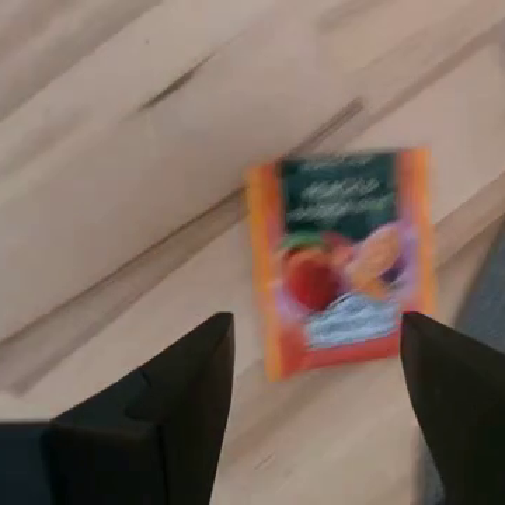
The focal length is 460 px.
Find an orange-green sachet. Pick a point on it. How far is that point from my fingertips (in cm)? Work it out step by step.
Where the fingertips would meet: pixel (320, 336), depth ~ 11.0 cm
Orange-green sachet: pixel (338, 205), depth ~ 15.6 cm
Ahead = object depth - fingertip depth = 15.6 - 11.0 = 4.6 cm
Right of the fingertips ~ 1.1 cm
Down from the fingertips ~ -3.7 cm
Total distance = sqrt(ahead**2 + right**2 + down**2) = sqrt(4.6**2 + 1.1**2 + (-3.7)**2) = 6.0 cm
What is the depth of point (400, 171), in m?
0.158
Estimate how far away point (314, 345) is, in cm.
16.4
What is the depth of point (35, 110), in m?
0.137
